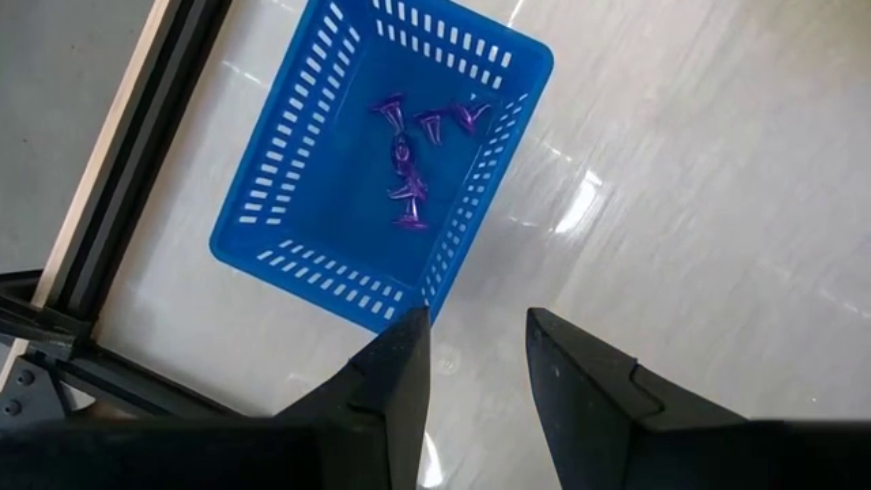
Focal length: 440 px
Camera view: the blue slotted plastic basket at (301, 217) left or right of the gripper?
Pretty sure it's left.
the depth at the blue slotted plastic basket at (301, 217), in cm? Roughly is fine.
Estimated at 26 cm.
